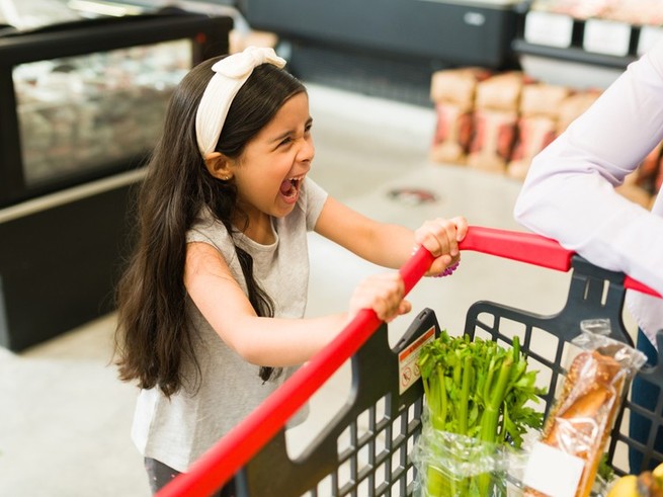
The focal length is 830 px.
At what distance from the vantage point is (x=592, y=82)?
4.49m

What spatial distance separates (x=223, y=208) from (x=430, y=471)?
527 mm

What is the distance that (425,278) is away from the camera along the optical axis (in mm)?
3439

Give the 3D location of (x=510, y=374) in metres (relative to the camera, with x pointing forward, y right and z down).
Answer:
(1.12, 0.24, 0.17)

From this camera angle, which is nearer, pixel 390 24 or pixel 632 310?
pixel 632 310

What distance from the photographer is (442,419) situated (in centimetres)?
112

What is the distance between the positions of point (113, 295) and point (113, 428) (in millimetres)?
738

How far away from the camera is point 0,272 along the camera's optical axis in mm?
2725

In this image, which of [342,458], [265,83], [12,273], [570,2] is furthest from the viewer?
[570,2]

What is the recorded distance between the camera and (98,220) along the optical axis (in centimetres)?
302

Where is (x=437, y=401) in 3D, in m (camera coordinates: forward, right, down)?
(1.12, 0.14, 0.21)

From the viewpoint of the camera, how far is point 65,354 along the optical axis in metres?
2.89

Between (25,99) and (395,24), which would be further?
(395,24)

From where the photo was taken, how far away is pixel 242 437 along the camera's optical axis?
80 centimetres

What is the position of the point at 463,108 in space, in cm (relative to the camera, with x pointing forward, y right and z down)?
(464, 73, -78)

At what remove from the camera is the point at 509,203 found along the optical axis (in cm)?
417

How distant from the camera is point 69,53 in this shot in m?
2.72

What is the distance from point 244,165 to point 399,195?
2.95m

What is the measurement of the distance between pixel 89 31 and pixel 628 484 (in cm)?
235

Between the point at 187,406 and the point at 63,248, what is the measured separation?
1.65 meters

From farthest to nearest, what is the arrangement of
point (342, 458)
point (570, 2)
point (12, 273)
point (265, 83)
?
point (570, 2)
point (12, 273)
point (265, 83)
point (342, 458)

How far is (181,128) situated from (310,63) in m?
4.52

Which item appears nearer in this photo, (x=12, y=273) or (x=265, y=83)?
(x=265, y=83)
